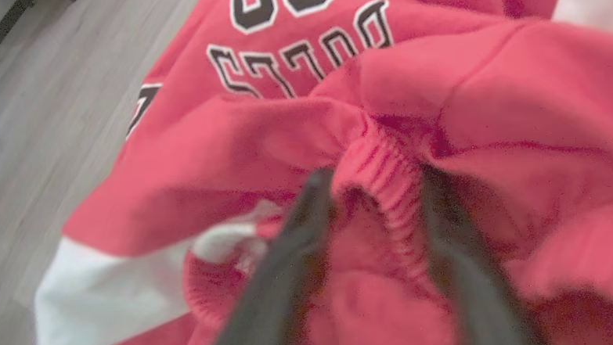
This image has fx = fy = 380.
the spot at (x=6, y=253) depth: 3.4 ft
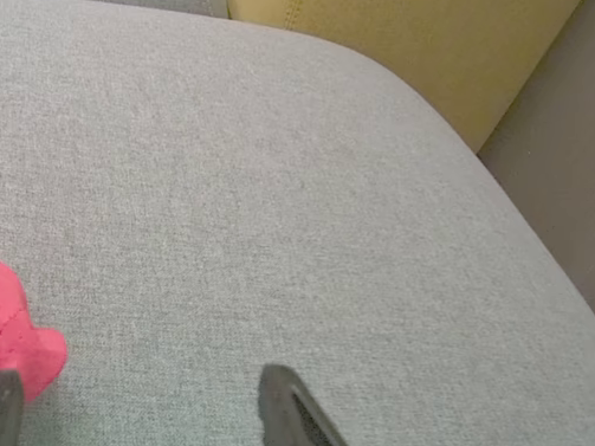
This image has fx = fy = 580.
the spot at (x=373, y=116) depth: 1.3 ft
